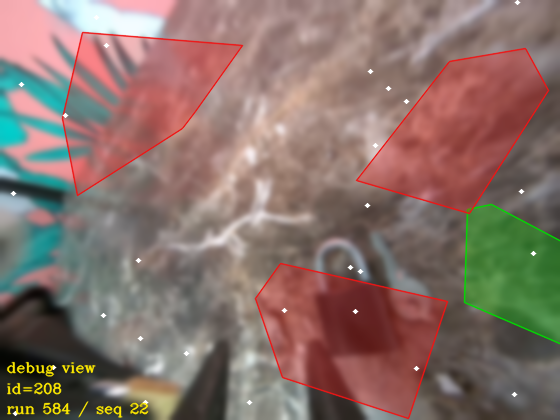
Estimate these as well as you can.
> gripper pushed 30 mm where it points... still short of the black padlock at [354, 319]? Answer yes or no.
No
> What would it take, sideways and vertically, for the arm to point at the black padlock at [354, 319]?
42 mm to the right and 1 mm up
